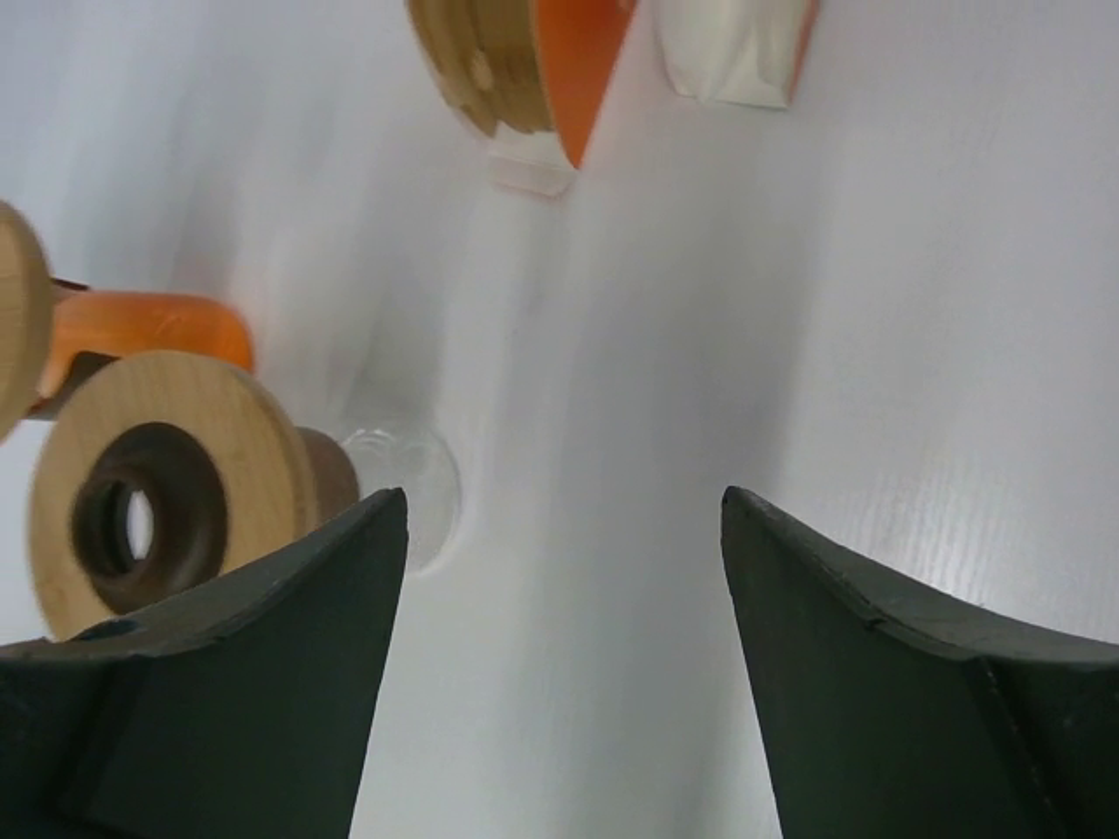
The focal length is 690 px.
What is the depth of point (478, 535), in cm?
34.9
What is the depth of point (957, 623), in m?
0.075
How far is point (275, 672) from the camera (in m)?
0.083
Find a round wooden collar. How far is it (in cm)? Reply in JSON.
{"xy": [25, 278], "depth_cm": 26.6}
